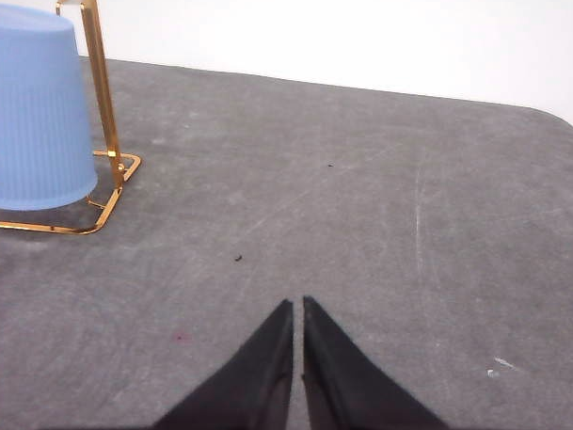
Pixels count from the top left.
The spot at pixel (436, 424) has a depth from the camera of 6.7 centimeters.
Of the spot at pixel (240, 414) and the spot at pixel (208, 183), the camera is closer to the spot at pixel (240, 414).
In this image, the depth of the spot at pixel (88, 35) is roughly 29.9 centimeters.
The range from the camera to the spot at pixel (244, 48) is 67.4 centimeters.
